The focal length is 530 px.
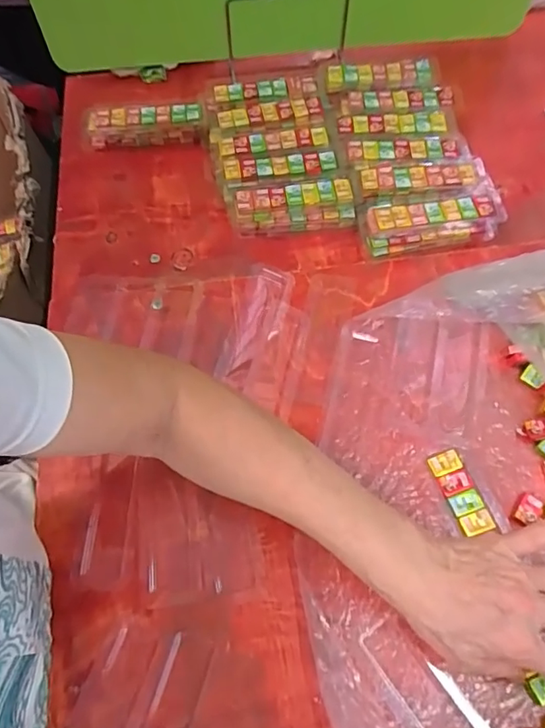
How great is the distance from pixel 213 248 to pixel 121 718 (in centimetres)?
41.7

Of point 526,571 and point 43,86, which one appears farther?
point 43,86

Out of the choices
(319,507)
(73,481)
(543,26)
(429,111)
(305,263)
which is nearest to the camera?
(319,507)

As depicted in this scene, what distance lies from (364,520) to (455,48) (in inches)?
26.26

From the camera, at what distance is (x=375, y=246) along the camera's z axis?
1.786 feet

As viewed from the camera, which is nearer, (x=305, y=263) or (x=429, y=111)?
(x=305, y=263)

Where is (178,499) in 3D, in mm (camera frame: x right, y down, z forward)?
(-78, 112, 439)

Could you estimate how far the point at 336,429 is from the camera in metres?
0.46

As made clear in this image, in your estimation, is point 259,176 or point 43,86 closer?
point 259,176

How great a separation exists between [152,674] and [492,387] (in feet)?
1.20

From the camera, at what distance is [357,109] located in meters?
0.62

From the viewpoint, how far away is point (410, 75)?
625 millimetres

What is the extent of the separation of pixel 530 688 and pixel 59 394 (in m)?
0.37

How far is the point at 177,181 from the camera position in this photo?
60.3cm

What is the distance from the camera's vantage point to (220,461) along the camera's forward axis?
13.80 inches

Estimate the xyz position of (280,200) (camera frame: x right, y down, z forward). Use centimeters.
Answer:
(0.9, -17.0, 54.8)

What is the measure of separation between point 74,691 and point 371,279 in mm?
431

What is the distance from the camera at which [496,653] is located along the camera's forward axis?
0.34 metres

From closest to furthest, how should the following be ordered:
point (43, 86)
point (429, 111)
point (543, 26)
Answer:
1. point (429, 111)
2. point (543, 26)
3. point (43, 86)

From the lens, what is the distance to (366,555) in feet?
1.14

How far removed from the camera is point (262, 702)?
37.6 cm

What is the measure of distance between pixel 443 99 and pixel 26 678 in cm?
66.9

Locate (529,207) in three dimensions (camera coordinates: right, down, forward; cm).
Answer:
(28.3, -17.2, 58.0)
